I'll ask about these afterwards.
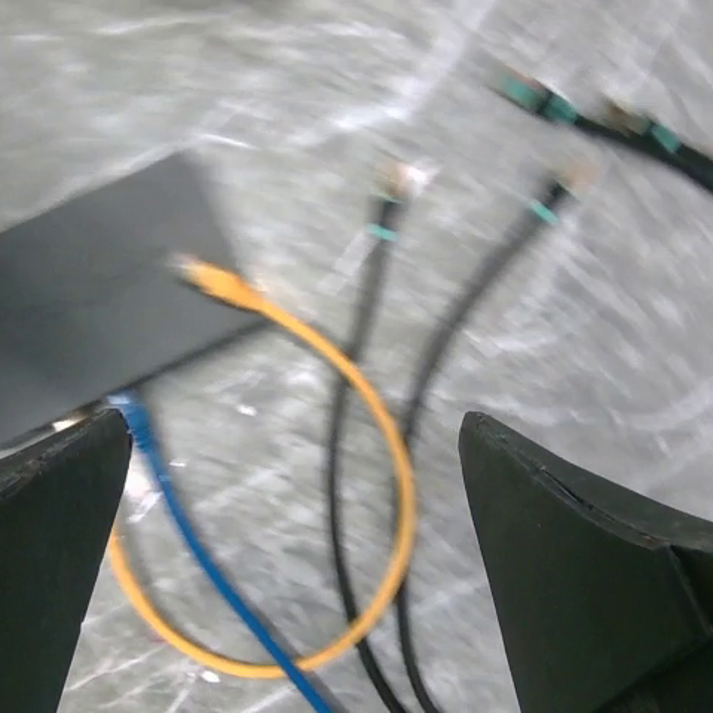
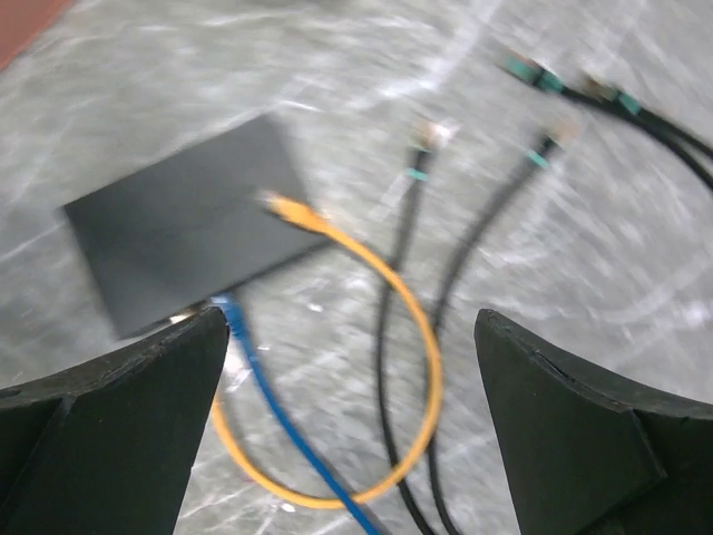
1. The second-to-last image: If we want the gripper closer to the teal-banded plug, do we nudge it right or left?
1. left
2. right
2. right
